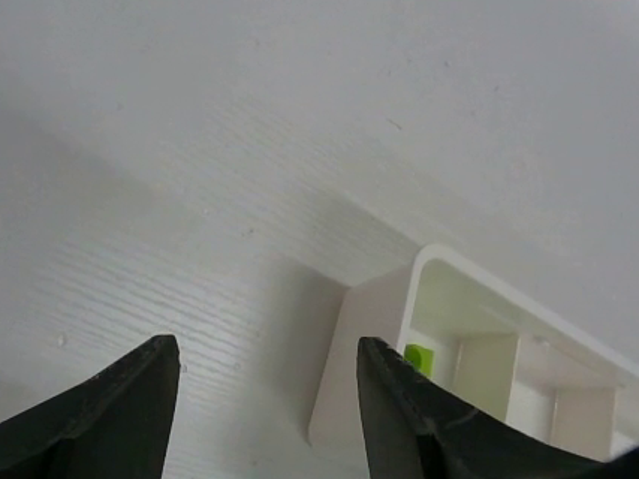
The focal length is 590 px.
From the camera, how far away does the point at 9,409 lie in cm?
19.6

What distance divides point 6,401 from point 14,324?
2.7cm

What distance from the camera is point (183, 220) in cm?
24.7

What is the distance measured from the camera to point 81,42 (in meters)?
0.239

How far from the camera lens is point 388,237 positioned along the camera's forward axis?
0.310 meters

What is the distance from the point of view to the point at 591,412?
33.0 cm

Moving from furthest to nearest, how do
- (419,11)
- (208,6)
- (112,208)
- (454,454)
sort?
1. (419,11)
2. (208,6)
3. (112,208)
4. (454,454)

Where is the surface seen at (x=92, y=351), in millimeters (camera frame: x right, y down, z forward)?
(-86, 42, 215)

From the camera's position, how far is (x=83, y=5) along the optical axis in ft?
0.798

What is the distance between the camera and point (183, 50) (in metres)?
0.265

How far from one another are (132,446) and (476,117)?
0.318m

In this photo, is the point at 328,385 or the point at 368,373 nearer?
the point at 368,373

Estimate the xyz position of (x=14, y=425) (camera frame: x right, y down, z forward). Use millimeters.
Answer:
(-46, 28, 84)

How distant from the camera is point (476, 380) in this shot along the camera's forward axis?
0.970 ft

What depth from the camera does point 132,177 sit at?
0.239 metres

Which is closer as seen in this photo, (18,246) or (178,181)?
(18,246)

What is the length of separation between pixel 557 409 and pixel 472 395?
88 millimetres

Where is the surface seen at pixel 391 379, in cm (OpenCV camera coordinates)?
(1.4, 2.7, 11.1)

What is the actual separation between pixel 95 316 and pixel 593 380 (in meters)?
0.265

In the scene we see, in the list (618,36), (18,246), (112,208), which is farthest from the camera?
(618,36)

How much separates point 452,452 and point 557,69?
417 mm

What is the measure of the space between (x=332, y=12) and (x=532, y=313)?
18.6 centimetres

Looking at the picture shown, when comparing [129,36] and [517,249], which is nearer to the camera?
[129,36]
